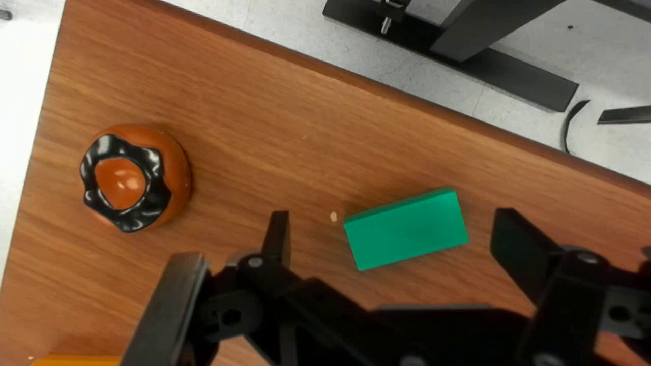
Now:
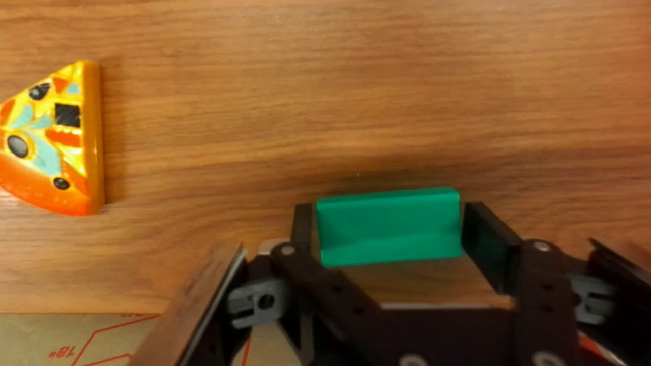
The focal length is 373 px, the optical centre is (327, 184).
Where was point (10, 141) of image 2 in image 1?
out of view
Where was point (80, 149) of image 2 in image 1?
out of view
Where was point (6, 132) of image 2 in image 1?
out of view
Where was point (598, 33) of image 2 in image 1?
out of view
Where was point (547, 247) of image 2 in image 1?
on the gripper
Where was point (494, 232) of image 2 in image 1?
on the gripper
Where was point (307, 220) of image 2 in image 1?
on the gripper
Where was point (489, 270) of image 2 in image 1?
on the gripper
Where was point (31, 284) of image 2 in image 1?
out of view
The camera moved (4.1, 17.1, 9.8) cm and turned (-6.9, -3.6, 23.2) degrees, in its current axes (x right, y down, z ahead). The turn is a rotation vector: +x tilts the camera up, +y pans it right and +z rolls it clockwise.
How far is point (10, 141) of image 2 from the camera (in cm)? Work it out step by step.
Same point in image 1: out of view, so can't triangulate
Depth by eye ≈ 16.4 cm
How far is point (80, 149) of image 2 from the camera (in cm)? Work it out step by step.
Same point in image 1: out of view, so can't triangulate
Depth by eye ≈ 16.5 cm
